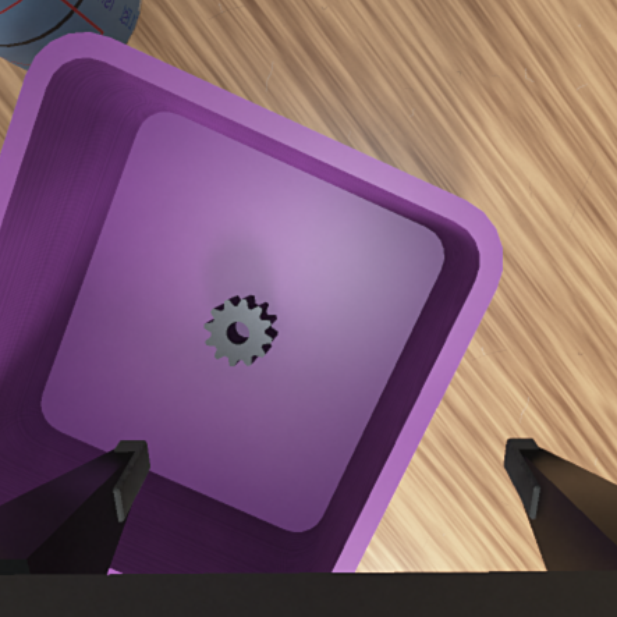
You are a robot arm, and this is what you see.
depth separation pixel <22, 204> to the bin @ <138, 287> - 2.3 inches
range the bin @ <138, 287> to the gear @ <230, 334> - 1.8 inches
the gear @ <230, 334> depth from viewpoint - 8.5 inches
estimated depth of pixel <131, 25> - 8.3 inches
pixel <294, 354> distance from lens - 8.9 inches
spatial distance pixel <151, 134> to pixel <131, 25> - 1.5 inches
depth reading for pixel <482, 202> - 8.4 inches
